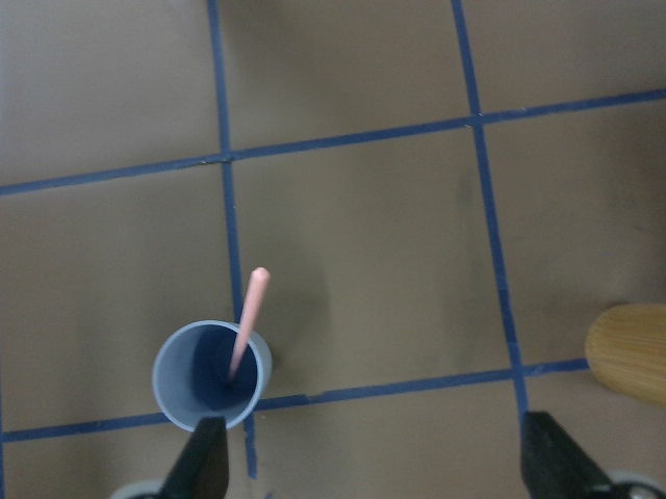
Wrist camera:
pixel <40, 468> distance from lens = 45 centimetres.
pixel <455, 323> depth estimate = 44 centimetres.
pixel <306, 409> depth estimate = 44 centimetres.
pixel <420, 161> camera distance = 46 centimetres.
pixel <130, 23> range from camera = 49 centimetres.
